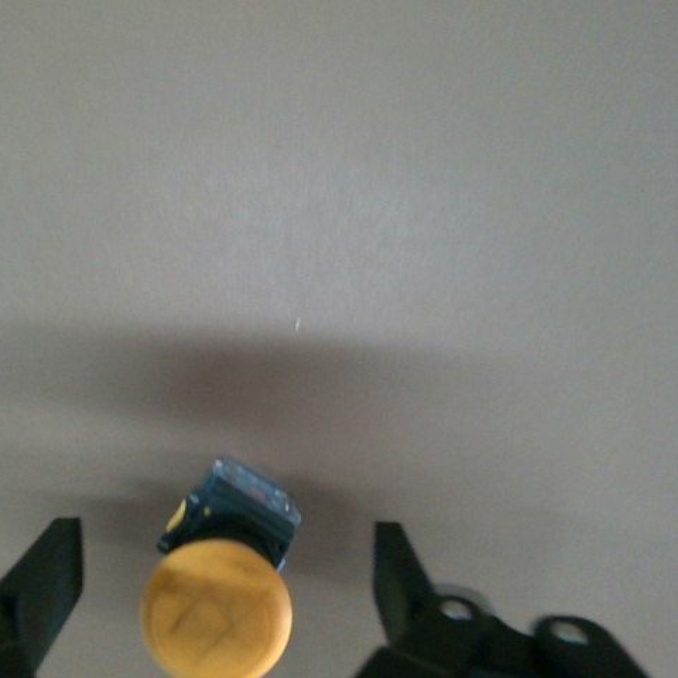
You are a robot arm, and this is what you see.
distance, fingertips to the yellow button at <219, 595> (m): 0.033
